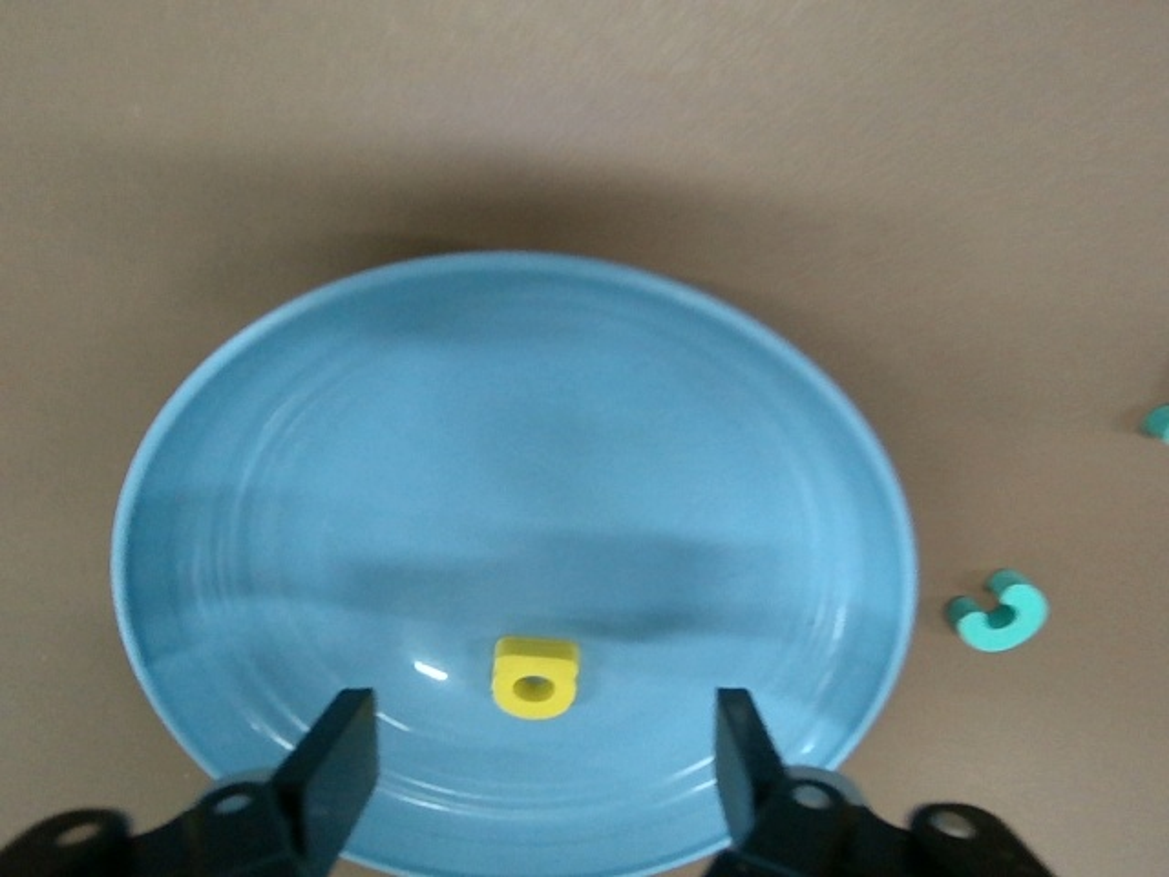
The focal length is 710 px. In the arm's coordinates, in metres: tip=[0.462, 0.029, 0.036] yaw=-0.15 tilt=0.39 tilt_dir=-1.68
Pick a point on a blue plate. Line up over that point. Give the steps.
Blue plate: at (448, 455)
Where the gripper would land: (550, 603)
Gap right in the picture: about -0.024 m
Gap up in the picture: about 0.047 m
Picture right, in the arm's axes = (cos(yaw), sin(yaw)) = (cos(-0.15), sin(-0.15)) = (0.989, -0.149)
Picture up, in the arm's axes = (-sin(yaw), cos(yaw)) = (0.149, 0.989)
Move = gap right * picture right + gap up * picture up = -0.024 * (0.989, -0.149) + 0.047 * (0.149, 0.989) = (-0.017, 0.050) m
Goal = tip + move = (0.462, 0.029) + (-0.017, 0.050) = (0.445, 0.079) m
Distance to move = sqrt((-0.017)^2 + 0.050^2) = 0.053 m
Lined up already (within 0.02 m)? 0.053 >= 0.02, so no
